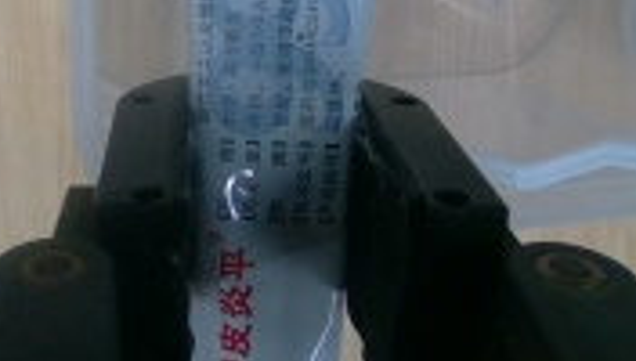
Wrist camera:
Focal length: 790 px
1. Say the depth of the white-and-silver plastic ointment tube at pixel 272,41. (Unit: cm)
8.5cm
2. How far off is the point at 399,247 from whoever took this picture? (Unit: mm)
82mm
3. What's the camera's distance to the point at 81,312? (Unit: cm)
6.5cm
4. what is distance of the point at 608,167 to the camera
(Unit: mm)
183mm
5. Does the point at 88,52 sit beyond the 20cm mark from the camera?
Yes
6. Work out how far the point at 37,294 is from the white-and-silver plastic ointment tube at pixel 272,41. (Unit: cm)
3.7cm
